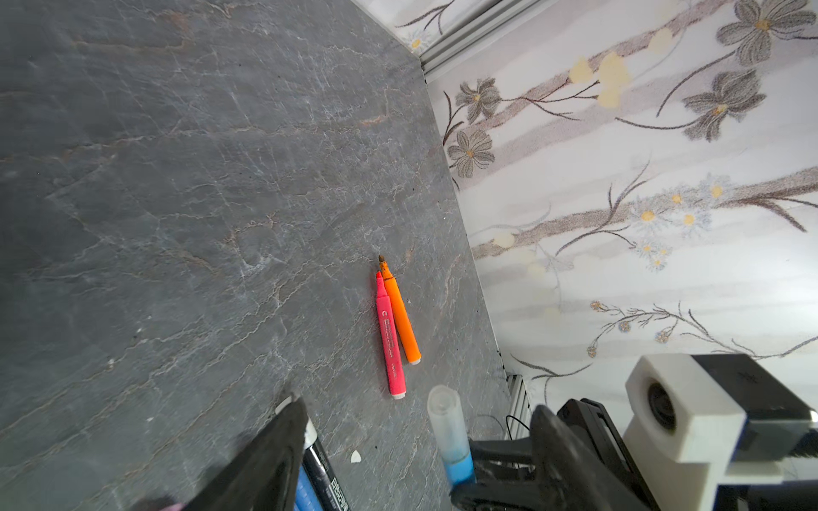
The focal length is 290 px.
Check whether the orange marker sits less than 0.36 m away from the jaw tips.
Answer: Yep
